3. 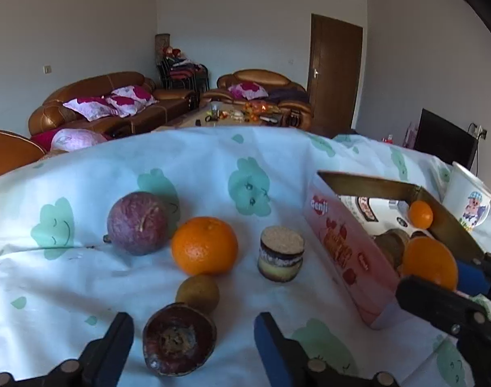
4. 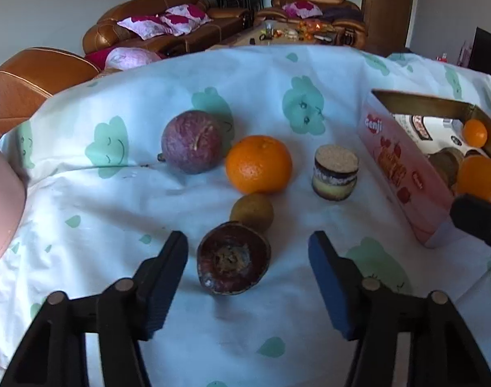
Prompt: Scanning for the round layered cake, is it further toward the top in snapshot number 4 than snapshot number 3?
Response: yes

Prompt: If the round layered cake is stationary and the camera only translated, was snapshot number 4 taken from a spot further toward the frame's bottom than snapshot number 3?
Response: yes

